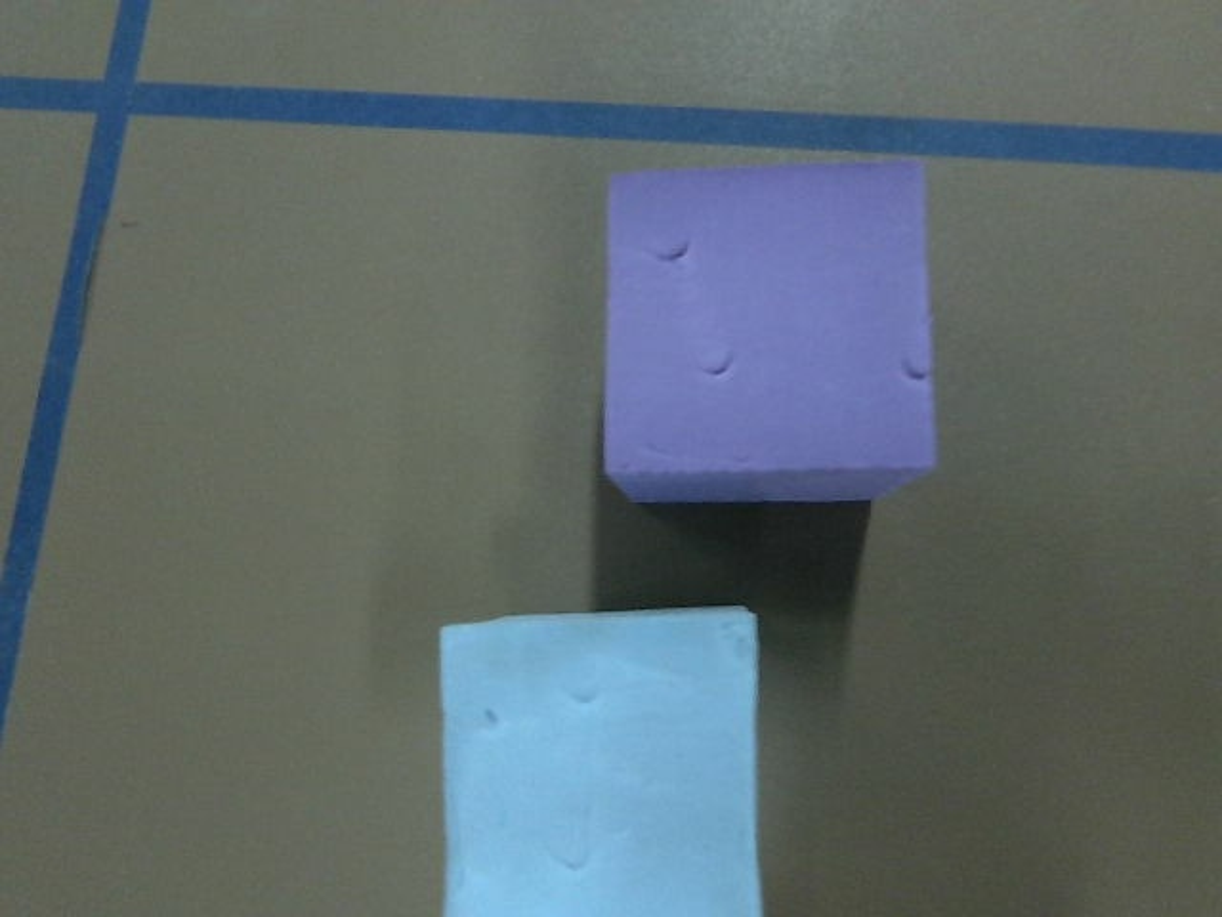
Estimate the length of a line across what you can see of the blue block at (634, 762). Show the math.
True size ≈ 5.9 cm
Opposite edges: (443, 766), (756, 761)
Size in the image = √((756 − 443)² + (766 − 761)²) = 313 px
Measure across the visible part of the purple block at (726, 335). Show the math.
True size ≈ 6.1 cm
Opposite edges: (606, 338), (931, 330)
Size in the image = √((931 − 606)² + (338 − 330)²) = 325 px
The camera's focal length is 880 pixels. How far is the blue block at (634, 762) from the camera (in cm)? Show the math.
Depth = focal length × true size / size in the image = 880 × 5.9 / 313 = 16.6 cm
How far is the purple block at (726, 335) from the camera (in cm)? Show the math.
Depth = focal length × true size / size in the image = 880 × 6.1 / 325 = 16.5 cm
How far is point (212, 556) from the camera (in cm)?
23.4
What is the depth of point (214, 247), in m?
0.25
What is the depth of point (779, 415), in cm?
16.5
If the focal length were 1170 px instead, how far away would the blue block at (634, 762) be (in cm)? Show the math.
Depth = focal length × true size / size in the image = 1170 × 5.9 / 313 = 22.1 cm
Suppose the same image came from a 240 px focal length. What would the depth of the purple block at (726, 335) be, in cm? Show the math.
Depth = focal length × true size / size in the image = 240 × 6.1 / 325 = 4.5 cm
